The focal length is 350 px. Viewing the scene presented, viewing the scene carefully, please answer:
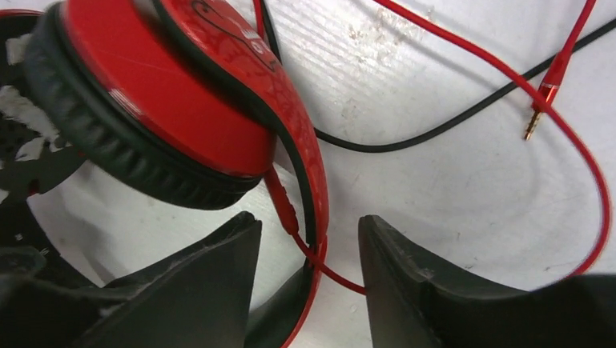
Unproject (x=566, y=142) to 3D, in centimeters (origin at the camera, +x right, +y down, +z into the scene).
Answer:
(11.6, -1.4, 15.2)

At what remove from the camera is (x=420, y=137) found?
6.38 inches

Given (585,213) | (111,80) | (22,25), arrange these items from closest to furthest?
(111,80), (22,25), (585,213)

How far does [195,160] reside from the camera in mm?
115

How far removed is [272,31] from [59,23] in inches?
3.43

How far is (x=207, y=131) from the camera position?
115 mm

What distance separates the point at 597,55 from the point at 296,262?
0.168 meters

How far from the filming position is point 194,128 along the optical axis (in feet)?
0.368

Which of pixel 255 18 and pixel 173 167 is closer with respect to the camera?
pixel 173 167

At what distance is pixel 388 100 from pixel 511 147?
0.061m

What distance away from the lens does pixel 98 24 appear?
10.3 centimetres

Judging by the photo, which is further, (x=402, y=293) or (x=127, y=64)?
(x=127, y=64)

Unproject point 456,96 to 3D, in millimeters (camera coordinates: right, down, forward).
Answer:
(68, -35, 157)

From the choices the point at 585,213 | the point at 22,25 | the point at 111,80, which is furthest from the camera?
the point at 585,213

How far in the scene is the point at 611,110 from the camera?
0.481 ft

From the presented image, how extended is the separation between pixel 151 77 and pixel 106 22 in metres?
0.021

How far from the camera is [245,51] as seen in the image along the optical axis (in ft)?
0.391

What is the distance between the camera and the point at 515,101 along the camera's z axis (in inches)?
6.03

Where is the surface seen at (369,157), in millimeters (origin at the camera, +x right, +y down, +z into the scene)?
(30, -8, 170)

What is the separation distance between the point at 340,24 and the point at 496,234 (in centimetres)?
12.5

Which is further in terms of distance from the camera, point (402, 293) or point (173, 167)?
point (173, 167)

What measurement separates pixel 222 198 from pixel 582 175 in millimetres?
159

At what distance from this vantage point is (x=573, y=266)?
0.162 m
